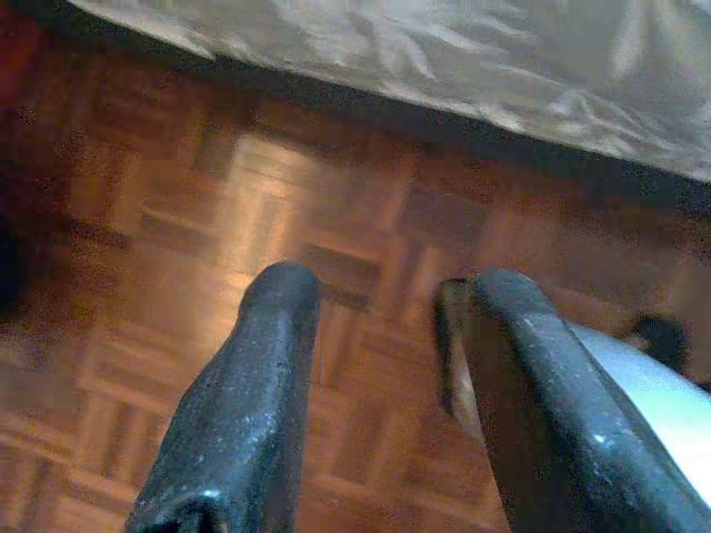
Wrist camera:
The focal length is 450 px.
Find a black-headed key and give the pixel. Not in frame
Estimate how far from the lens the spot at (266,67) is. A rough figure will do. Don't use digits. Fifty-three centimetres
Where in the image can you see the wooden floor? (167,223)
